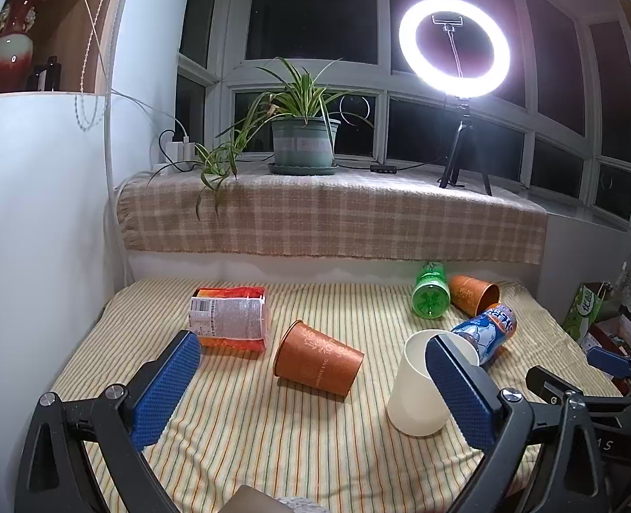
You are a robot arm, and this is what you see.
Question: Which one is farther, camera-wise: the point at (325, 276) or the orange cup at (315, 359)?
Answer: The point at (325, 276).

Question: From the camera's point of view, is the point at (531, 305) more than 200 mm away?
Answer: Yes.

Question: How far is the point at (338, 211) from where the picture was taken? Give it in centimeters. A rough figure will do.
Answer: About 46 cm.

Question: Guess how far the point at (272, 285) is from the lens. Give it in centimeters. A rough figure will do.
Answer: About 51 cm.

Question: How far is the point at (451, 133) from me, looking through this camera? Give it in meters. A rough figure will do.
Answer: About 1.11 m.

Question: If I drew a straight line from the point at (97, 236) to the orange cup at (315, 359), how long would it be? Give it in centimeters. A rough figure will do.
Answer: About 47 cm.

